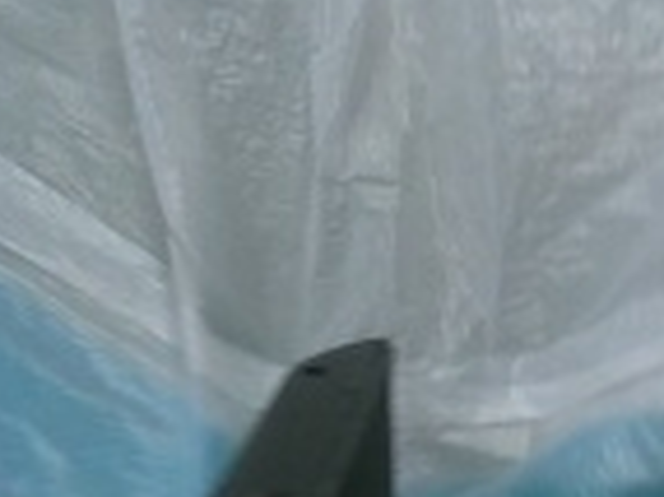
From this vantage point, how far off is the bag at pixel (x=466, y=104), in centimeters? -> Looks like 14.8cm.
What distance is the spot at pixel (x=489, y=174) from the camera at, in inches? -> That's 5.5in.
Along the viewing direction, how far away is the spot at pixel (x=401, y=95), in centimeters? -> Roughly 15.3cm.
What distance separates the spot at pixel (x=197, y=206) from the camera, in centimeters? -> It's about 15.8cm away.
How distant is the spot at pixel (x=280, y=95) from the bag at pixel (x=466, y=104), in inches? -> My estimate is 1.2in.
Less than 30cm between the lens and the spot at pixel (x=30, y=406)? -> yes
